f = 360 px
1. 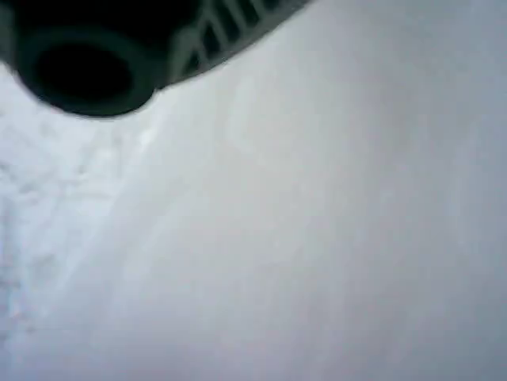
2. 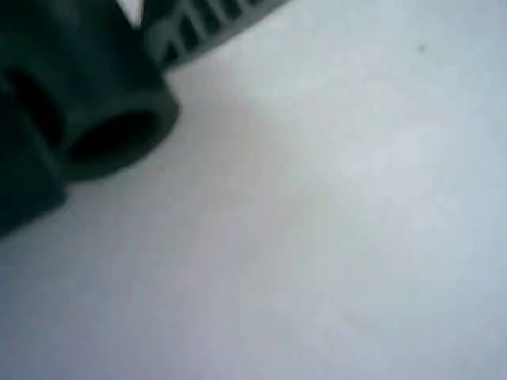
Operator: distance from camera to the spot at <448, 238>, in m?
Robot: approximately 0.150 meters
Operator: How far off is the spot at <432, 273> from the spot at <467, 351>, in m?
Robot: approximately 0.050 meters
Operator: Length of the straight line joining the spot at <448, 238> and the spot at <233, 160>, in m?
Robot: approximately 0.095 meters
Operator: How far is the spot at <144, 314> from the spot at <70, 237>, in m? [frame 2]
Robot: approximately 0.046 meters
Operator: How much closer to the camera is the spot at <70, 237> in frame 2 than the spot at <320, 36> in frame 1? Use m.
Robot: 0.046 meters
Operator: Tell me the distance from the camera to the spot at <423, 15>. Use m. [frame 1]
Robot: approximately 0.189 meters
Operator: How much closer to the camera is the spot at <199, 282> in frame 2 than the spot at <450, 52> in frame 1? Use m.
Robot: 0.041 meters
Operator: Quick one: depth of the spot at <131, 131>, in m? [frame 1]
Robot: approximately 0.211 meters
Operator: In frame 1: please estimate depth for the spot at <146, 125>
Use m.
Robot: approximately 0.210 meters
